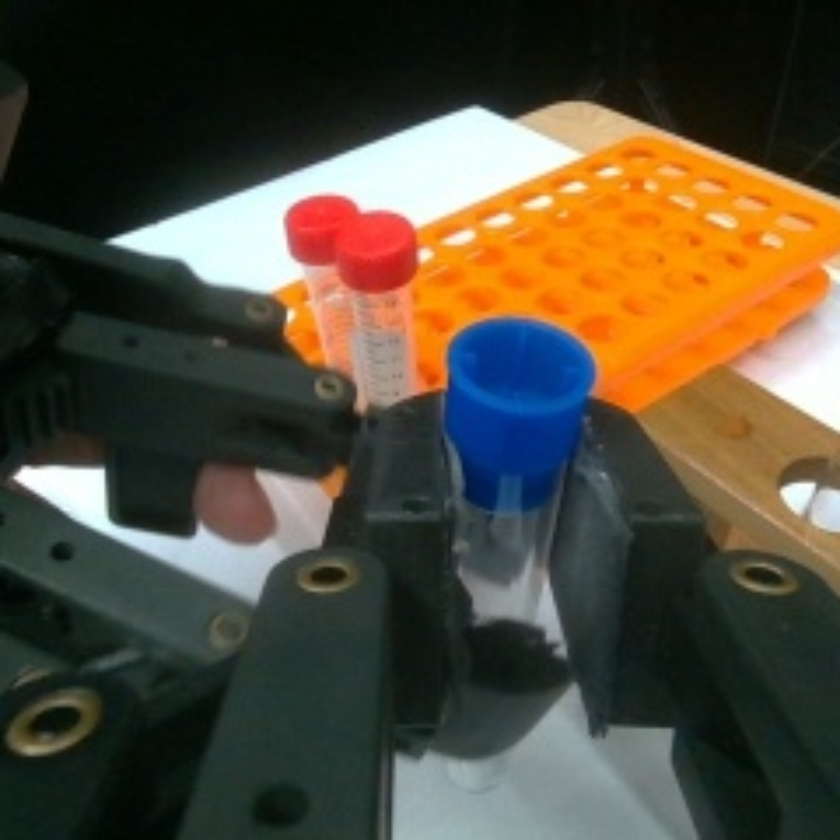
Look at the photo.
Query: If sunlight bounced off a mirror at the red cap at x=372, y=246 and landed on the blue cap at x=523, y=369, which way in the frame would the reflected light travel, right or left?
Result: right
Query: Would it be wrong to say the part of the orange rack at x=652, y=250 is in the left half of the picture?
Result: yes
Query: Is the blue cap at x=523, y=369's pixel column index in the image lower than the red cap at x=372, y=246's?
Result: no
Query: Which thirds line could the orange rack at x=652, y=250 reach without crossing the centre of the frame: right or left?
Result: right
